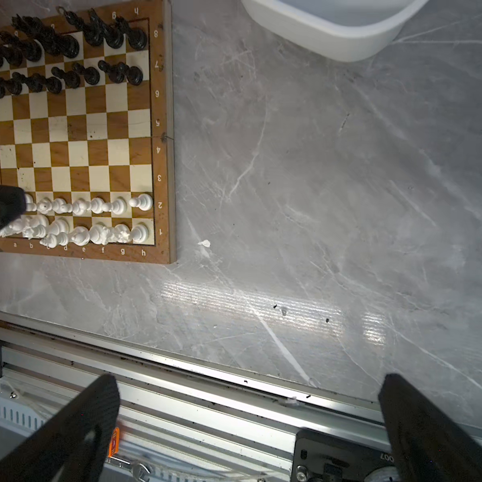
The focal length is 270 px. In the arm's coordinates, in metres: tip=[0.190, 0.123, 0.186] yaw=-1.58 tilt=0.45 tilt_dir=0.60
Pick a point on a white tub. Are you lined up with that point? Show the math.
White tub: at (344, 29)
Where the gripper would land: (294, 270)
Error right in the image ≈ 0.035 m
Error up in the image ≈ 0.164 m
Image right, in the arm's axes = (cos(yaw), sin(yaw)) = (cos(-1.58), sin(-1.58)) = (-0.009, -1.000)
Image up, in the arm's axes = (-sin(yaw), cos(yaw)) = (1.000, -0.009)
Move = error right × image right + error up × image up = 0.035 × (-0.009, -1.000) + 0.164 × (1.000, -0.009) = (0.164, -0.036) m
Goal = tip + move = (0.190, 0.123) + (0.164, -0.036) = (0.354, 0.087) m
Length of the move = √(0.164² + (-0.036)²) = 0.168 m
Lined up (within 0.02 m)? 0.168 ≥ 0.02, so no
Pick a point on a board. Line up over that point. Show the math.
Board: at (84, 143)
Where the gripper would land: (294, 270)
Error right in the image ≈ -0.222 m
Error up in the image ≈ 0.121 m
Image right, in the arm's axes = (cos(yaw), sin(yaw)) = (cos(-1.58), sin(-1.58)) = (-0.009, -1.000)
Image up, in the arm's axes = (-sin(yaw), cos(yaw)) = (1.000, -0.009)
Move = error right × image right + error up × image up = -0.222 × (-0.009, -1.000) + 0.121 × (1.000, -0.009) = (0.123, 0.221) m
Goal = tip + move = (0.190, 0.123) + (0.123, 0.221) = (0.313, 0.344) m
Length of the move = √(0.123² + 0.221²) = 0.253 m
Lined up to begin with (within 0.02 m)? 0.253 ≥ 0.02, so no
